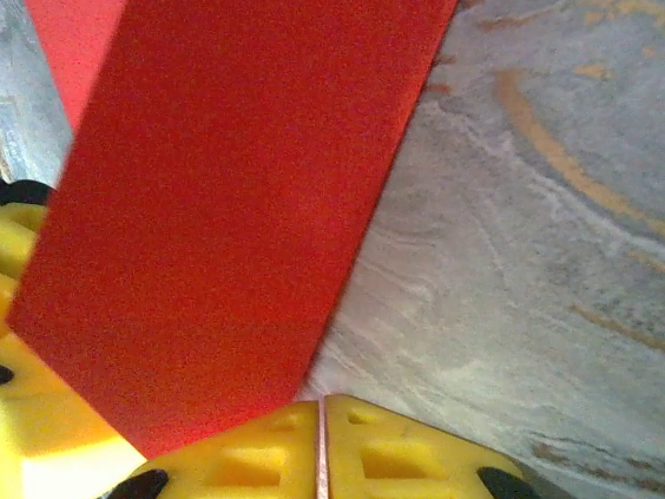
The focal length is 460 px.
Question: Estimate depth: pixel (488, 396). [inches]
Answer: 2.7in.

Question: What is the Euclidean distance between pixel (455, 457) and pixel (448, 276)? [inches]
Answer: 1.0in.

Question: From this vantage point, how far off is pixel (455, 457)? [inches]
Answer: 2.7in.

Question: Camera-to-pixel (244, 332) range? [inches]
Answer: 3.1in.

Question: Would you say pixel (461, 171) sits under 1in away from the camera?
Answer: No.

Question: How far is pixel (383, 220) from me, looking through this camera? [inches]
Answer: 2.9in.

